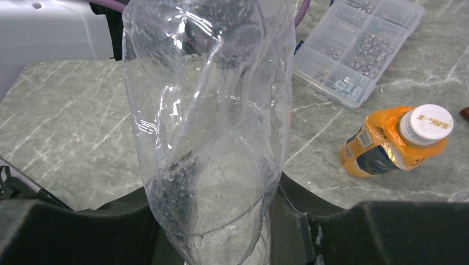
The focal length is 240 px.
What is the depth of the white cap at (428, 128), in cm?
18.5
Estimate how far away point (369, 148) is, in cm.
26.6
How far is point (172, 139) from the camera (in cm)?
8.0
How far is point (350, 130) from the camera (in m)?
0.40
